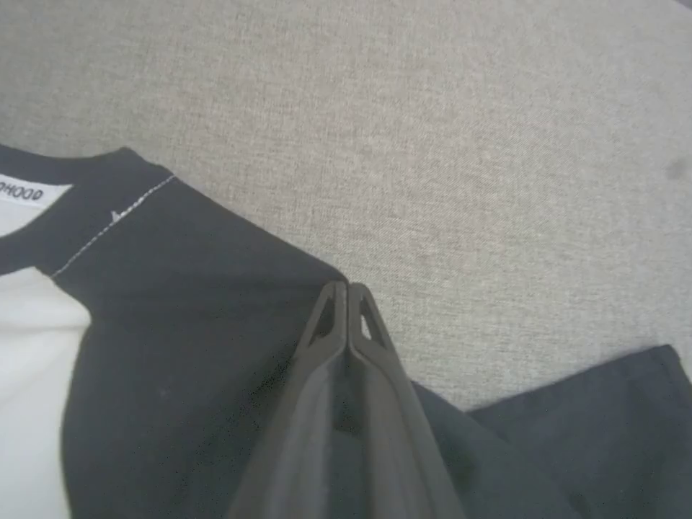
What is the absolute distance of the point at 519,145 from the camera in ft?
0.61

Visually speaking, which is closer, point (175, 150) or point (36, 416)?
point (36, 416)

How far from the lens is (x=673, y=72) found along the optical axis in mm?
242

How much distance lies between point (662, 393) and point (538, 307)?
0.07 m

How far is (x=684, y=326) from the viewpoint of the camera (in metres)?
0.18

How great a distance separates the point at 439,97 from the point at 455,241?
0.08 metres

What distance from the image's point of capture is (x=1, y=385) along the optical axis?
0.11 m

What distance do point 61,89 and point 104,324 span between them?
0.344 feet

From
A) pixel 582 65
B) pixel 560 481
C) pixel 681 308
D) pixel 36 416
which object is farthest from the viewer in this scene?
pixel 582 65

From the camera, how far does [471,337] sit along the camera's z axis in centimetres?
15.4

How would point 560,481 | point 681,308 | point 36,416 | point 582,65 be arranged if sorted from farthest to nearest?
point 582,65 → point 681,308 → point 560,481 → point 36,416

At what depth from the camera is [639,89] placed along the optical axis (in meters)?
0.23

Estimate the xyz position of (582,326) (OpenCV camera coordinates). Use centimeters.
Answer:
(10.9, 3.1, 16.8)

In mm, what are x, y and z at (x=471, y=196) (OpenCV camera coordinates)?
(59, -30, 171)

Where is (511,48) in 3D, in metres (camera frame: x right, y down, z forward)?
(0.096, -0.122, 0.207)

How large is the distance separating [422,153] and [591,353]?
121mm

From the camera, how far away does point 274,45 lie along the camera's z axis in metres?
0.17

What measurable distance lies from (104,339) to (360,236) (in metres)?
0.11

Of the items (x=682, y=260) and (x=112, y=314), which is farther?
(x=682, y=260)

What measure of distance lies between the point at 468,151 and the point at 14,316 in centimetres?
20.2

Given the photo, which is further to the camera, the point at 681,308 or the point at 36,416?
the point at 681,308

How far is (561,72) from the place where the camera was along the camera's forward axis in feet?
0.69

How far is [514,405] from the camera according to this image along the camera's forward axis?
15.1cm
